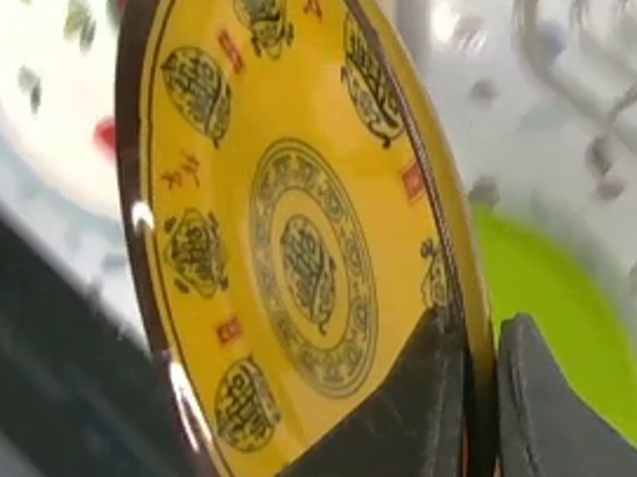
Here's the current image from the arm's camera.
Operator: Does pixel (436, 135) appear deeper in the image than pixel (626, 132)? Return a boolean.
Robot: false
Operator: How much farther from the camera is pixel (66, 245) than pixel (633, 27) (cm)? Reply in plain English.
Robot: 17.7 centimeters.
Operator: What's the camera depth reading for pixel (156, 1) (cm)? Reply in plain English.
Robot: The depth is 20.9 centimeters.
Operator: From the camera, how far is pixel (27, 381) (cm)? Reply in plain English.
Robot: 51.7 centimeters, roughly.
